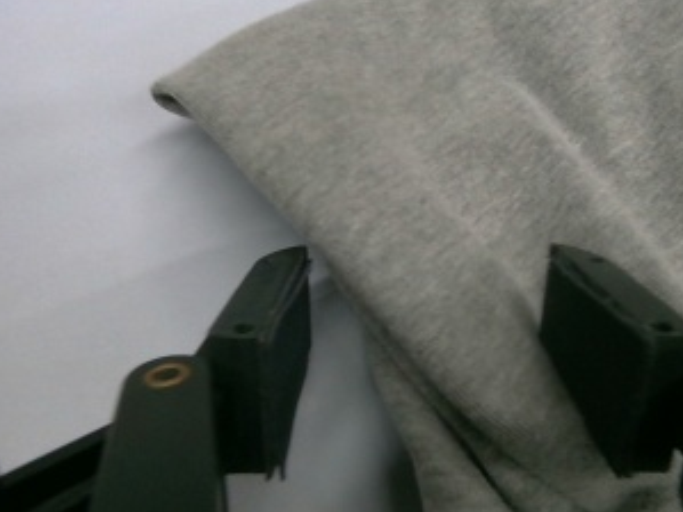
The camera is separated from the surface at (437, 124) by 4.2 inches.
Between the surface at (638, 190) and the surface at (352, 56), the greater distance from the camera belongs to the surface at (352, 56).
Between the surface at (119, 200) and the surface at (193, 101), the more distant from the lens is the surface at (119, 200).
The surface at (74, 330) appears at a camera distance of 4.4 inches.
